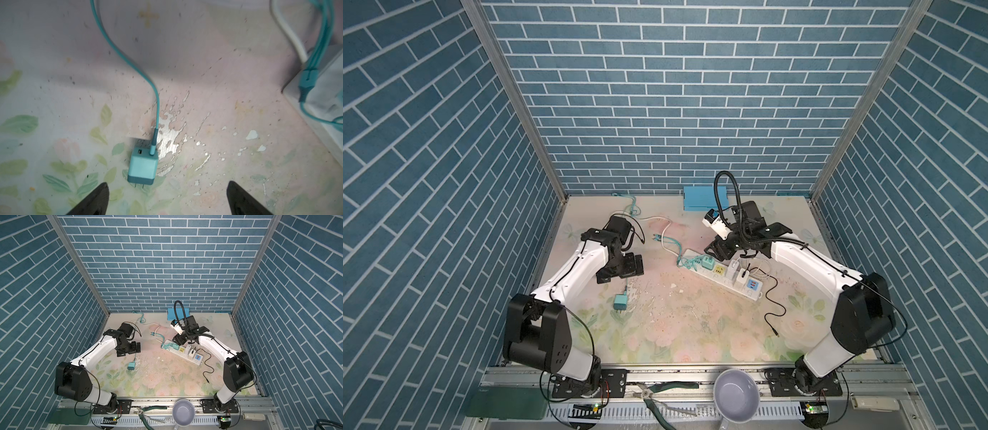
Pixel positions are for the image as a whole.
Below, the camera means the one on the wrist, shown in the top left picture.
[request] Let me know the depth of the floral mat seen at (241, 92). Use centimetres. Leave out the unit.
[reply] 18.0
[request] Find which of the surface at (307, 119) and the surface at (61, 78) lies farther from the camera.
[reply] surface at (307, 119)
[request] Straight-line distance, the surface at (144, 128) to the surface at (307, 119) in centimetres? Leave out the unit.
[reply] 27.3
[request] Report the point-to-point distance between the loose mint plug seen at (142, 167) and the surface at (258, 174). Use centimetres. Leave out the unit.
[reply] 22.0
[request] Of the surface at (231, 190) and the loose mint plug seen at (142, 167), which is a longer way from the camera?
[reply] loose mint plug seen at (142, 167)
